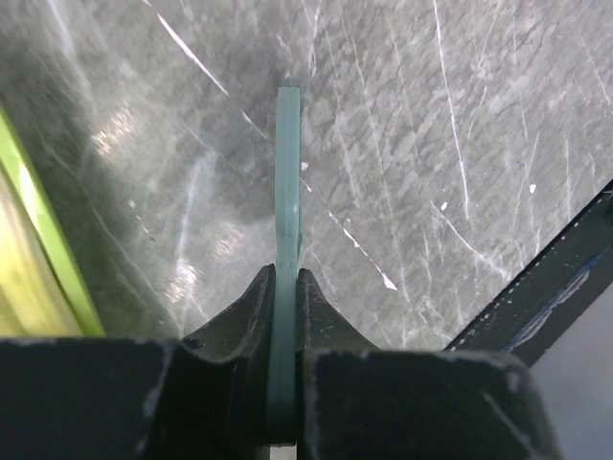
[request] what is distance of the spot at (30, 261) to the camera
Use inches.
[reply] 6.9 inches.
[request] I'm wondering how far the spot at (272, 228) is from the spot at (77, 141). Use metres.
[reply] 0.146 metres.
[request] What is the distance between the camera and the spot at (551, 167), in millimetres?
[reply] 375 millimetres.
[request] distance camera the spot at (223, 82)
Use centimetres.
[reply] 25.7 centimetres.
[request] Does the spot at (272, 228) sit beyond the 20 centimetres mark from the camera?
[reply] Yep.
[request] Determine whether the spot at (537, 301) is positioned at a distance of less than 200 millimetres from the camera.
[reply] Nope.
